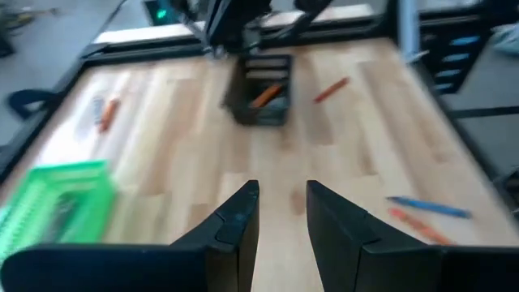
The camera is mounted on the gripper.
the black basket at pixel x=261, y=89 side-to-side offset from the fingertips: left by 1 cm
forward gap from the fingertips along the approach axis to the black basket: 43 cm
